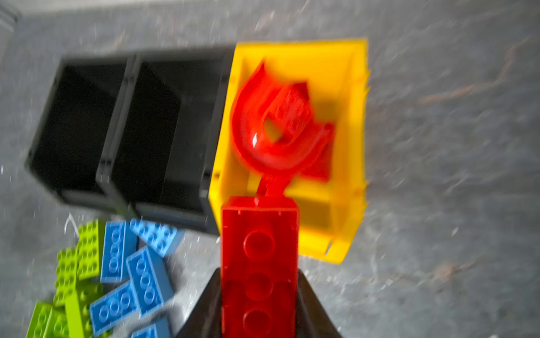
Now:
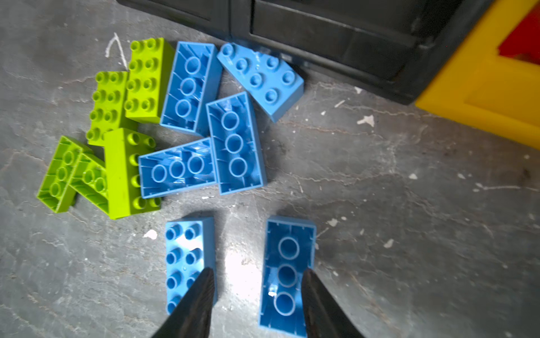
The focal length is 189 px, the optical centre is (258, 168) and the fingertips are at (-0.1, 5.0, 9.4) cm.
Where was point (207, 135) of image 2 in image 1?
[129, 278]
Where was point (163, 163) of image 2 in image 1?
[106, 304]
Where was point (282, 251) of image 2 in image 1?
out of view
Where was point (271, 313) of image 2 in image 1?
out of view
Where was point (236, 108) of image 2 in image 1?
[145, 254]
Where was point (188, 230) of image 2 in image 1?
out of view
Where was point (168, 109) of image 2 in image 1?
[104, 266]
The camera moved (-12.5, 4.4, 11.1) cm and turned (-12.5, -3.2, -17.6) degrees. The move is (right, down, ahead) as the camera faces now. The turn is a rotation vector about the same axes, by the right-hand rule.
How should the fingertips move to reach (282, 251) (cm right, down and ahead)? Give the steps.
In image 1: out of view, so can't triangulate
Depth ≈ 11.6 cm
Right of the camera ≈ 1.5 cm
Down from the camera ≈ 4.7 cm
From the fingertips = (right, down, depth) - fingertips = (1.5, 4.7, 11.6) - (-0.1, 5.0, 9.4) = (1.6, -0.3, 2.2) cm
Between the fingers? no
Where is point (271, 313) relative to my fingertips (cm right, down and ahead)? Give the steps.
In image 1: out of view, so can't triangulate
Depth ≈ 12.0 cm
Right of the camera ≈ 0.9 cm
Down from the camera ≈ 8.6 cm
From the fingertips = (right, down, depth) - fingertips = (0.9, 8.6, 12.0) - (-0.1, 5.0, 9.4) = (1.0, 3.6, 2.6) cm
Between the fingers? no
